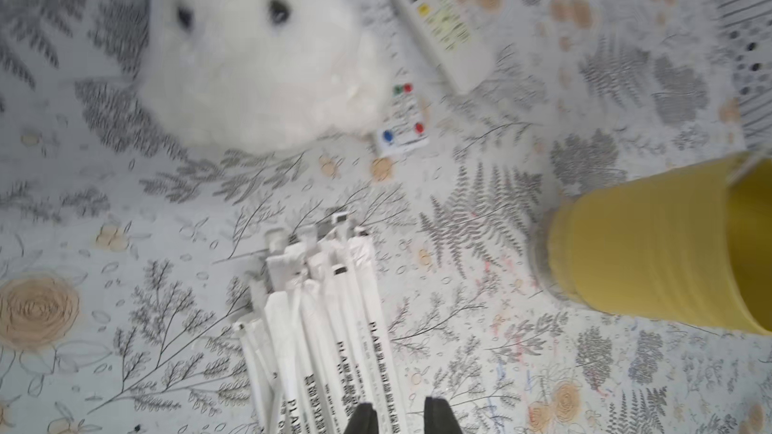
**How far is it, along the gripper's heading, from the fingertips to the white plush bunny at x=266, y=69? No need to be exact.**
The white plush bunny at x=266, y=69: 5 inches.

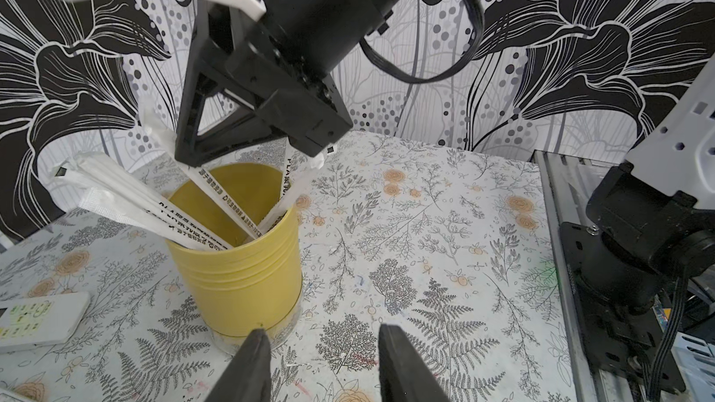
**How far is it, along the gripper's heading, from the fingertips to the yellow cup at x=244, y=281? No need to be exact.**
The yellow cup at x=244, y=281: 4 inches.

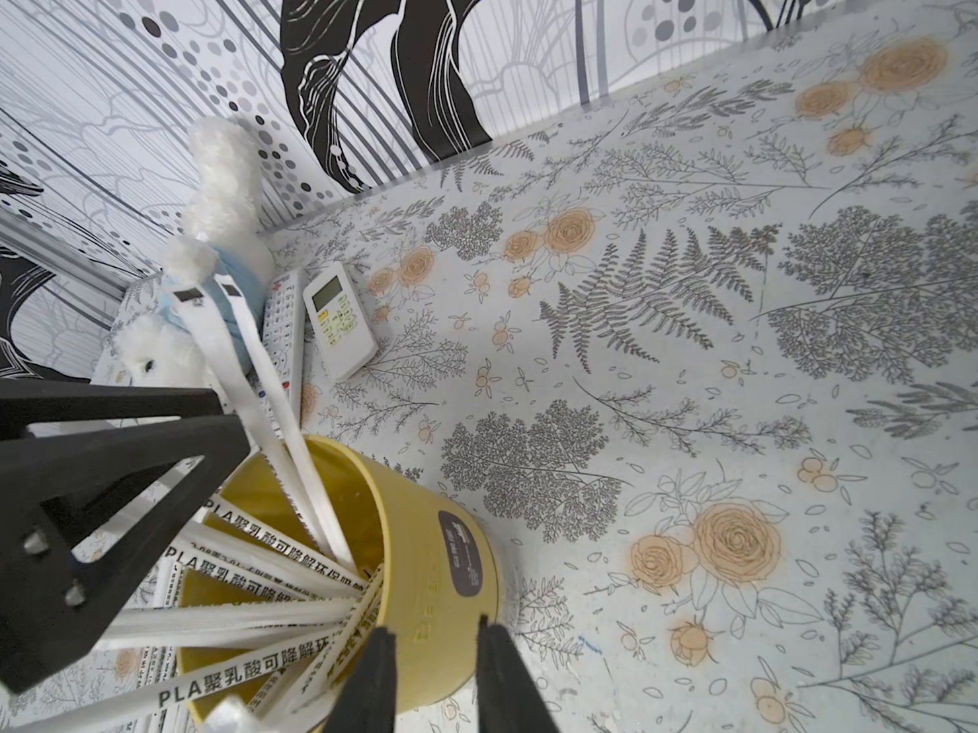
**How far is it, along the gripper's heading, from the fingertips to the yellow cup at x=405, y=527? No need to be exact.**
The yellow cup at x=405, y=527: 3 inches.

